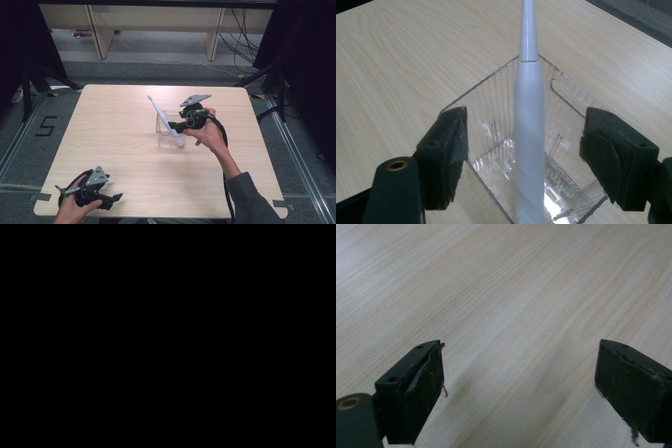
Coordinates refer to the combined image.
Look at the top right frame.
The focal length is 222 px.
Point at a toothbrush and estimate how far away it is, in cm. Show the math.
Pixel: (529, 112)
Edges: (514, 107), (544, 107)
Size in pixels = 544 - 514 = 30 px
Actual size ≈ 2.2 cm
Distance = focal length * actual size / size in pixels = 222 * 2.2 / 30 = 16.3 cm
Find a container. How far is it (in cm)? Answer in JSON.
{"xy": [486, 100], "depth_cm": 18.4}
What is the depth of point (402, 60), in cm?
33.0
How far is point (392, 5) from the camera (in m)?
0.409
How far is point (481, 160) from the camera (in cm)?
24.6
